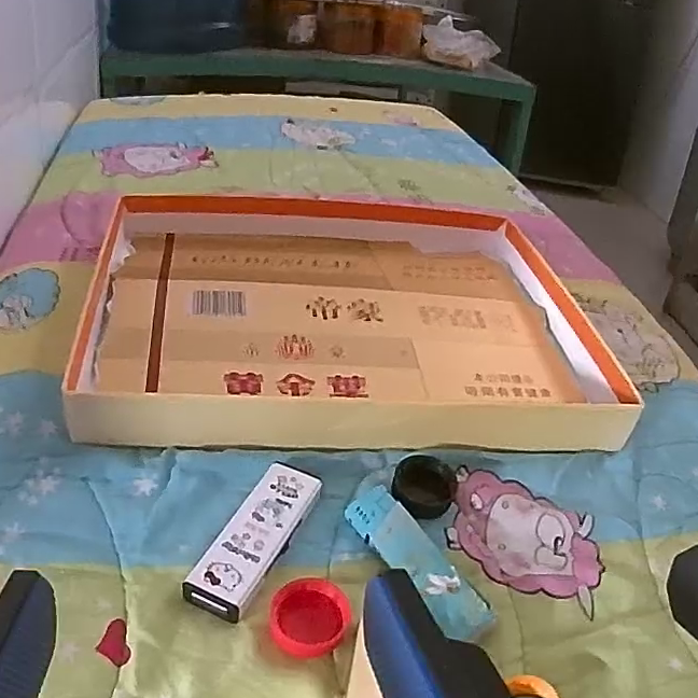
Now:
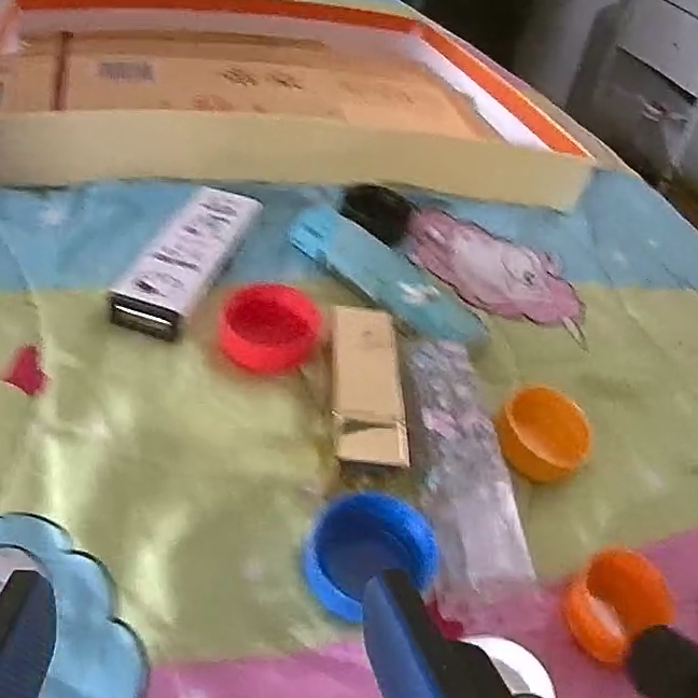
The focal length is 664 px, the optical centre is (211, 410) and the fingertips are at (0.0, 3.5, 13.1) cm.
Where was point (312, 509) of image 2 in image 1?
out of view
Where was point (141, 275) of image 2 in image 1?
[211, 565]
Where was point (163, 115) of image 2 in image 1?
[244, 399]
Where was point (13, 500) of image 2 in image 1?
out of view
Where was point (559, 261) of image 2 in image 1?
[591, 519]
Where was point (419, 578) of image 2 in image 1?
out of view
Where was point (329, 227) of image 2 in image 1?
[377, 512]
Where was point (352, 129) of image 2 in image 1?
[413, 401]
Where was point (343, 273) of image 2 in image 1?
[383, 557]
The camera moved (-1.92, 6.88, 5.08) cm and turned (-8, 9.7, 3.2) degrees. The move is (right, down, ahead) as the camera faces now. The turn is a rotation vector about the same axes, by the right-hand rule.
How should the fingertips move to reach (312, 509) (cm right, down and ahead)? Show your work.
In image 1: out of view, so can't triangulate
Depth by eye: about 16.7 cm
Right of the camera = (x - centre x) * depth / focal length = (312 - 211) * 16.7 / 664 = 2.5 cm
Down from the camera = (y - centre y) * depth / focal length = (509 - 410) * 16.7 / 664 = 2.5 cm
From the fingertips = (right, down, depth) - fingertips = (2.5, 2.5, 16.7) - (0.0, 3.5, 13.1) = (2.5, -1.0, 3.6) cm
Between the fingers? no
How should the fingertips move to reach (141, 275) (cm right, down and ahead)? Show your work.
In image 1: (211, 565)
Lens distortion: small
Corrected for the turn = (211, 565) rotated by (8, -9.7, -3.2) degrees = (105, 474)
Disparity in y = 474 - 275 = 199 px
Pixels from centre = 474 - 410 = 64 px
Depth = (focal length * move down - pixels from centre * move ahead) / disparity = (664 * 6.88 - 64 * 5.08) / 199 = (4568.32 - 325.12) / 199 = 4243.2 / 199 = 21.3 cm
Right of the camera = (x - centre x) * depth / focal length = (141 - 211) * 21.3 / 664 = -2.2 cm
Down from the camera = (y - centre y) * depth / focal length = (275 - 410) * 21.3 / 664 = -4.3 cm
From the fingertips = (right, down, depth) - fingertips = (-2.2, -4.3, 21.3) - (0.0, 3.5, 13.1) = (-2.2, -7.8, 8.2) cm
Between the fingers? no
